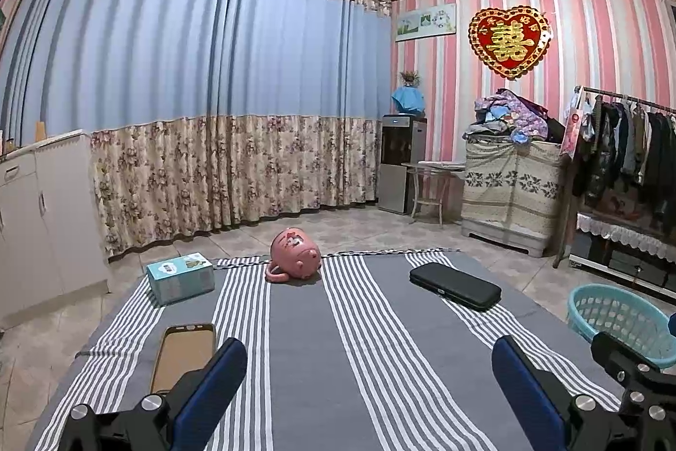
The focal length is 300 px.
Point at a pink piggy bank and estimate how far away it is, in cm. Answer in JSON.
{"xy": [295, 257], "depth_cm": 49.2}
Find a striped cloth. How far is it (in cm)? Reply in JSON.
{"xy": [368, 430], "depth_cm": 23.5}
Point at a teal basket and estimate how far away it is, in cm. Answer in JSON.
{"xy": [616, 312], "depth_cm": 45.1}
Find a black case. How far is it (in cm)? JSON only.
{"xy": [479, 294], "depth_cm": 45.6}
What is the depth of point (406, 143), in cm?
288.6
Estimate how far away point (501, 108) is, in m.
1.98
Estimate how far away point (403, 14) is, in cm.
265.5
